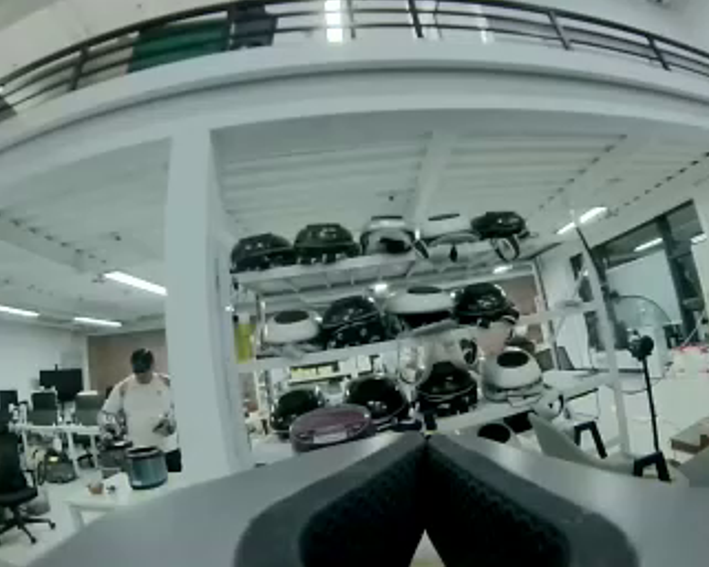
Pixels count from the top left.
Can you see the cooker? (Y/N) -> Y
